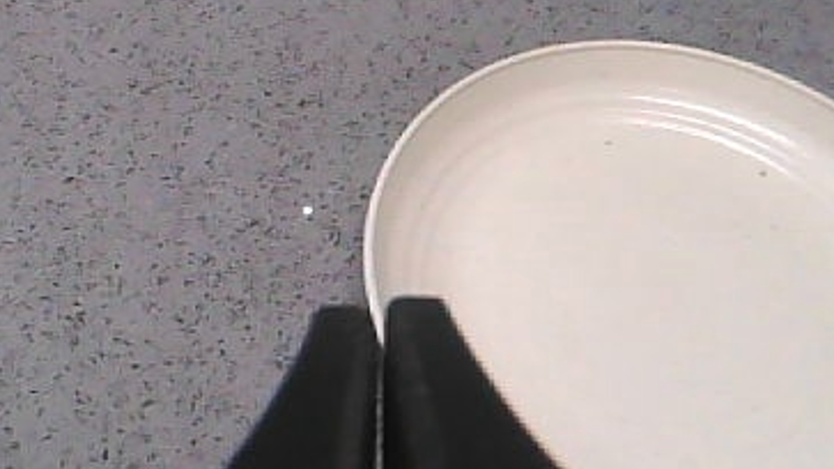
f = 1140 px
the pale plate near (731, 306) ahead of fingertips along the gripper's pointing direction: 8.4 inches.
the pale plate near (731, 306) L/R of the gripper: Right.
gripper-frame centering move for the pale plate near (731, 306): 4.6 inches to the right, then 5.0 inches down.
